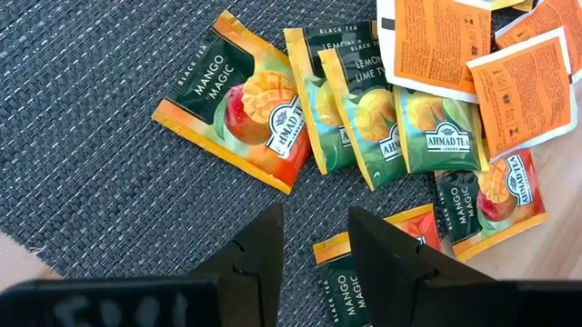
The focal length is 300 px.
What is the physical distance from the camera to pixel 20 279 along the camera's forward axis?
12.9 cm

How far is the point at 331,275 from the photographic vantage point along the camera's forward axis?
15.6 cm

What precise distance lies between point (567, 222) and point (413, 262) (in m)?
0.207

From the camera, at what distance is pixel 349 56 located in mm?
155

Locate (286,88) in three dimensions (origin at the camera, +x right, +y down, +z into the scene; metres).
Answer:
(-0.003, -0.040, 0.151)

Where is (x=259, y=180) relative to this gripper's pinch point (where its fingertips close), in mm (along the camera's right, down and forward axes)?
(-27, -12, 42)

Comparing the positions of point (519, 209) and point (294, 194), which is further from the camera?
point (519, 209)

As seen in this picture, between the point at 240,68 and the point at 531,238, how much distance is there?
21.0cm

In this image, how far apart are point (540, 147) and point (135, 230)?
0.816ft

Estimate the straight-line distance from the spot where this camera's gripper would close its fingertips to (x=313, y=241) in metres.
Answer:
0.052

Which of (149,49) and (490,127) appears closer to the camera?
(149,49)

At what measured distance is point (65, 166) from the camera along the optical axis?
0.438 ft

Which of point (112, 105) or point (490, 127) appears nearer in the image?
point (112, 105)

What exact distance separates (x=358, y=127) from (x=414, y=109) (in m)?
0.034

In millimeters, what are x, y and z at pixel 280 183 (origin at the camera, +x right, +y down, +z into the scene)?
(-7, 8, 150)

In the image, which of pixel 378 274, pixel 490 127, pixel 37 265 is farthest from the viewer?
pixel 490 127

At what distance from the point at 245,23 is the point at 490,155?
160 mm

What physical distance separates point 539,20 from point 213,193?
22.8 cm

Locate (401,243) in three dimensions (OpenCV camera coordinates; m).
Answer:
(0.028, 0.020, 0.075)

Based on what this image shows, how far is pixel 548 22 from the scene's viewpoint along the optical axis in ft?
0.616

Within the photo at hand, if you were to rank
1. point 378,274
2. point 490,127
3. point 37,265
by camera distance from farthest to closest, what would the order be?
point 490,127
point 37,265
point 378,274

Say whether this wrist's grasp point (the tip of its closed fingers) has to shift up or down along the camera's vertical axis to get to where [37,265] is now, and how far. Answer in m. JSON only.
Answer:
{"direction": "down", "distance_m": 0.026}

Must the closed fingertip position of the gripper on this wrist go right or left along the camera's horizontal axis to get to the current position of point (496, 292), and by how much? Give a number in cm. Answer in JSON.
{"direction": "right", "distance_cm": 1.8}

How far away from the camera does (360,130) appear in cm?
15.3

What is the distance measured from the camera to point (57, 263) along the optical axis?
0.434ft

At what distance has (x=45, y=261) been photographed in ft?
0.431

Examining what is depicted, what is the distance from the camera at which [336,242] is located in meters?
0.158
